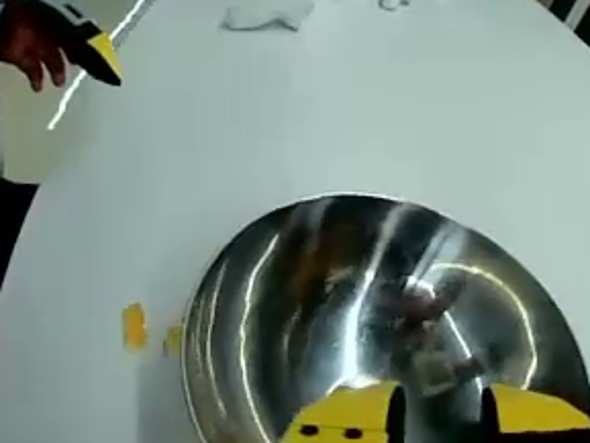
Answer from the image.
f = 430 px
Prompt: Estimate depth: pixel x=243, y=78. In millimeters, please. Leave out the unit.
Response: 477

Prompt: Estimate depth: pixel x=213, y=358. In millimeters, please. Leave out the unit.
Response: 176

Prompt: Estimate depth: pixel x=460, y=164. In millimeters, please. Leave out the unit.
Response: 447

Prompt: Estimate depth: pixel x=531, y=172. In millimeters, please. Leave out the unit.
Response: 466

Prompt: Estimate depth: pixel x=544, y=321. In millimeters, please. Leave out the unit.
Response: 203

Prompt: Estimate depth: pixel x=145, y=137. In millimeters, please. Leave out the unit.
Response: 382

